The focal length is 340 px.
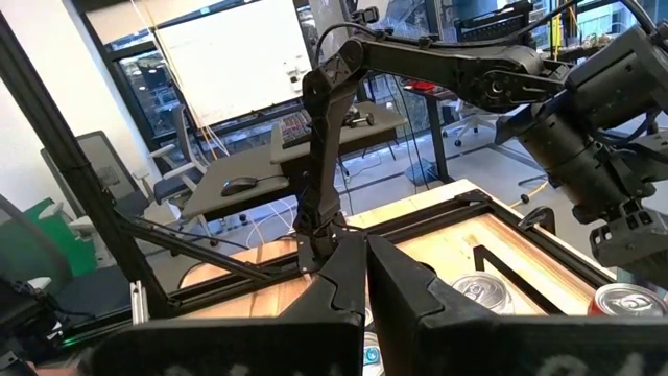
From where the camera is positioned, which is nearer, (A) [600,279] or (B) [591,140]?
(B) [591,140]

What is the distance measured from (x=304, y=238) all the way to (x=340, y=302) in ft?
2.432

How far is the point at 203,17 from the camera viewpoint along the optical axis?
9.325 ft

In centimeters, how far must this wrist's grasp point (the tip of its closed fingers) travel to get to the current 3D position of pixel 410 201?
78.7

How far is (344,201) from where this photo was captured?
117.59 inches

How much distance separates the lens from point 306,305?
0.062 m

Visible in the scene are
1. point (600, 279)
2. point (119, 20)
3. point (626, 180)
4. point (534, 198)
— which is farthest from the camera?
point (119, 20)

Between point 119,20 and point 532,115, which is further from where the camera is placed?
point 119,20

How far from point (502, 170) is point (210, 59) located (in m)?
2.668

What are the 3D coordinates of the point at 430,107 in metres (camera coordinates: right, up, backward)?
(0.707, 0.637, -2.654)

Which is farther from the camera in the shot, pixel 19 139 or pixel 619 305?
pixel 19 139

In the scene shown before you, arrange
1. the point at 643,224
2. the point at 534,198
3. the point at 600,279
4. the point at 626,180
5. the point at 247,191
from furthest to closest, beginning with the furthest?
the point at 534,198
the point at 247,191
the point at 600,279
the point at 626,180
the point at 643,224

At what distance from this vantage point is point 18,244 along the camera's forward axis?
4.995 feet

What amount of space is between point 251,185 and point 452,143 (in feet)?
9.514

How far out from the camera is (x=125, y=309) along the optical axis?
722 mm

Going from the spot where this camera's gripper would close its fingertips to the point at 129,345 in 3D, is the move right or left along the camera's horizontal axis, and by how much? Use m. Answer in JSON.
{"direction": "left", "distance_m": 0.032}

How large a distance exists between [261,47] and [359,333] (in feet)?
10.825

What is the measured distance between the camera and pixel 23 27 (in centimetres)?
271.0

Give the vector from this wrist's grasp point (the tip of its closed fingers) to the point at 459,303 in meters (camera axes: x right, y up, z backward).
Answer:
(0.012, -0.003, 0.046)

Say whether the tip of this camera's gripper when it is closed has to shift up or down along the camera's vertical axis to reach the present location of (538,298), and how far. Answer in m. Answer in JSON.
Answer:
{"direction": "down", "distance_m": 0.147}

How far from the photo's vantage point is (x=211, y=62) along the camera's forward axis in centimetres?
294.5

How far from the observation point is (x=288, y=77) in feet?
10.294

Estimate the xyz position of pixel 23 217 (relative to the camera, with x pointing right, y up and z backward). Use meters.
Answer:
(-1.488, -0.139, -1.568)

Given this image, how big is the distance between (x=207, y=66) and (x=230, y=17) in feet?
1.512

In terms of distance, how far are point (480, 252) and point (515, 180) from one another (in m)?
2.239

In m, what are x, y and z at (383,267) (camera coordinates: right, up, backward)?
(0.010, -0.019, -0.081)

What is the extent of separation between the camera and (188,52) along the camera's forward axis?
289.2 centimetres
